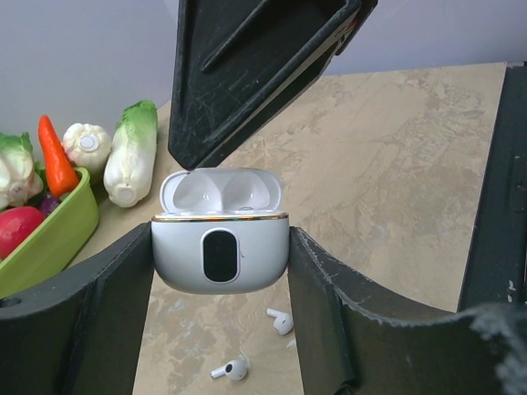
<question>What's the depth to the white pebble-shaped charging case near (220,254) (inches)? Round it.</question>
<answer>Its depth is about 5 inches.</answer>
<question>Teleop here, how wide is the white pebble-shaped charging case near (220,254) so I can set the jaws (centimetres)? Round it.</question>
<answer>Something like 5 centimetres.</answer>
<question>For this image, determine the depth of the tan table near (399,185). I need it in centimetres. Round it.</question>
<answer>Its depth is about 40 centimetres.</answer>
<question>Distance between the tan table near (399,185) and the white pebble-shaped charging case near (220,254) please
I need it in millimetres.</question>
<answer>About 328 millimetres, straight-line.</answer>
